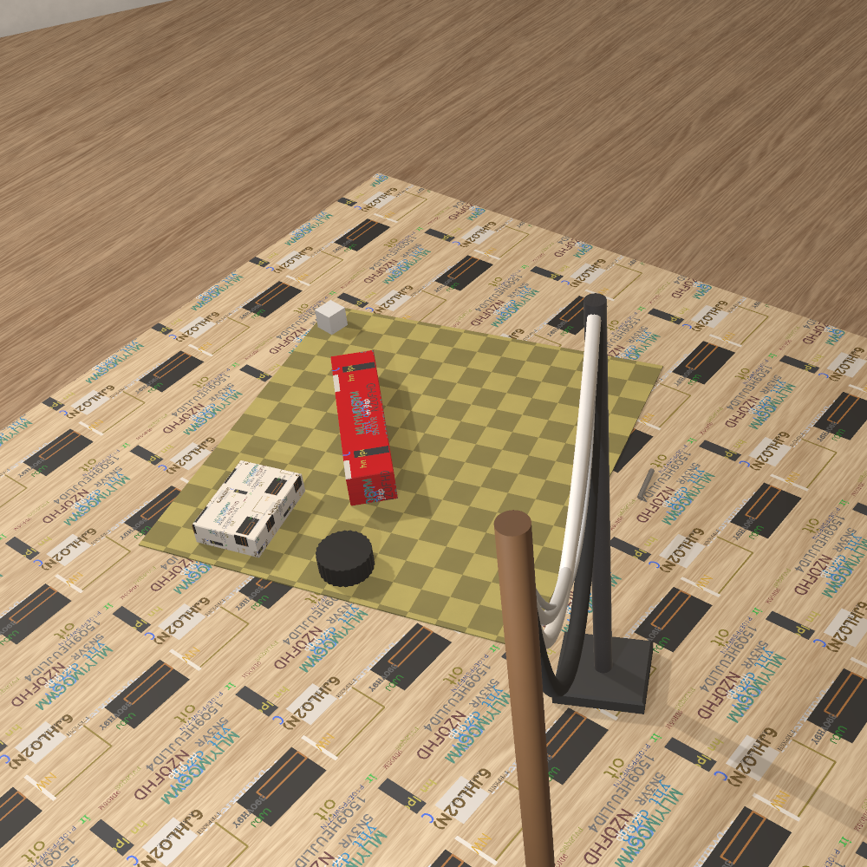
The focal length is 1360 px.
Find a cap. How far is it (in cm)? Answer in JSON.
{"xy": [345, 558], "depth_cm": 122.6}
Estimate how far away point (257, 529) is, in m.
1.262
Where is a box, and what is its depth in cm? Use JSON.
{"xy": [249, 508], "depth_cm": 128.5}
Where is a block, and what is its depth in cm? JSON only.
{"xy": [331, 317], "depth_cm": 151.2}
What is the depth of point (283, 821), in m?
1.049
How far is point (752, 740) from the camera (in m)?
1.064
